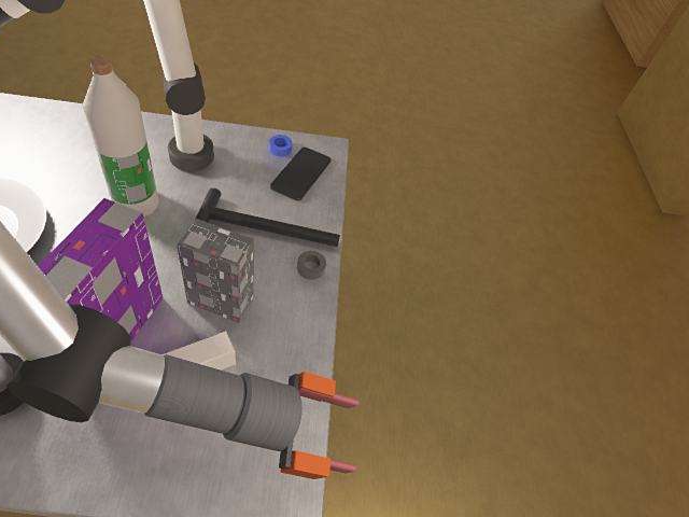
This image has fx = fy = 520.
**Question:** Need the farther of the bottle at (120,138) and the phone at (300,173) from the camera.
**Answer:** the phone

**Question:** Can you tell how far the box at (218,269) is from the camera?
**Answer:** about 77.1 cm

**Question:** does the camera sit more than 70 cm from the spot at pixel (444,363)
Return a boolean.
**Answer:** true

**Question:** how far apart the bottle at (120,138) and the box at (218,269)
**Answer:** about 28.7 cm

